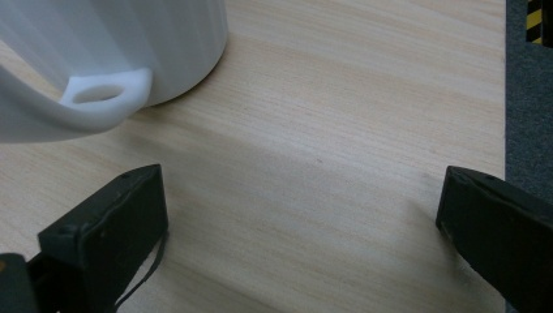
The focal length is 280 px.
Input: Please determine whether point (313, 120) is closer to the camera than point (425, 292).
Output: No
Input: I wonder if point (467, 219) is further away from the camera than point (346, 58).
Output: No
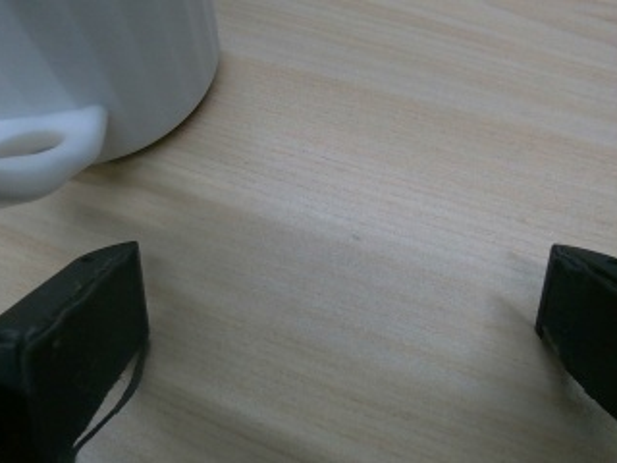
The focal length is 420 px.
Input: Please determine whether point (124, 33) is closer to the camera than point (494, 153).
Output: Yes
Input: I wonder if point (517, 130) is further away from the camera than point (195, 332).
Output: Yes
